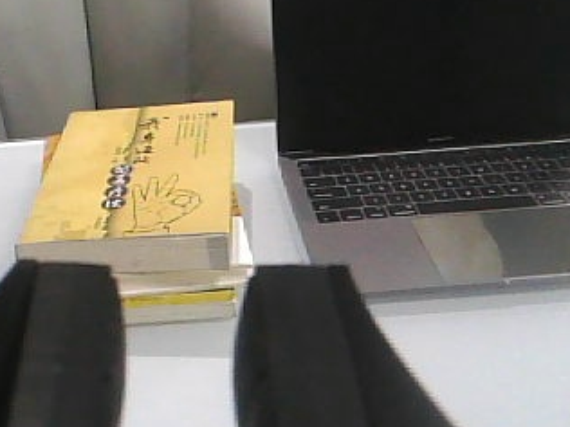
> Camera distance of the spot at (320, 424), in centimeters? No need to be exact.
9 centimeters
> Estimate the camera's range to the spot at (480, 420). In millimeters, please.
543 millimeters
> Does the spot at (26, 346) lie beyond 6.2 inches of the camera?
no
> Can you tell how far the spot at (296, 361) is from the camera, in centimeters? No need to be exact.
10 centimeters
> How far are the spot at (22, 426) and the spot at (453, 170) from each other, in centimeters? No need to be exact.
71 centimeters
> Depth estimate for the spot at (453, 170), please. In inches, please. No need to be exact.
31 inches
